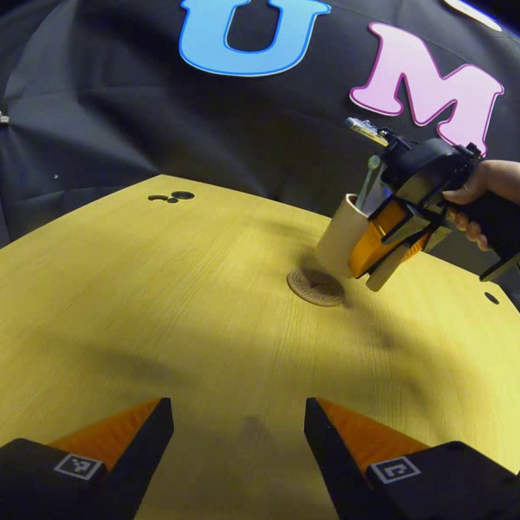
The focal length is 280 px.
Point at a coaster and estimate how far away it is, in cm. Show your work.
Pixel: (315, 287)
Endpoints: (287, 275), (343, 298)
Size in the image = √((343 − 287)² + (298 − 275)²) = 61 px
True size ≈ 8.8 cm
Depth = focal length × true size / size in the image = 280 × 8.8 / 61 = 40.4 cm
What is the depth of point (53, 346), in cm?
20.6
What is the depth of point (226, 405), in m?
0.21
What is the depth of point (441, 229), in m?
0.24
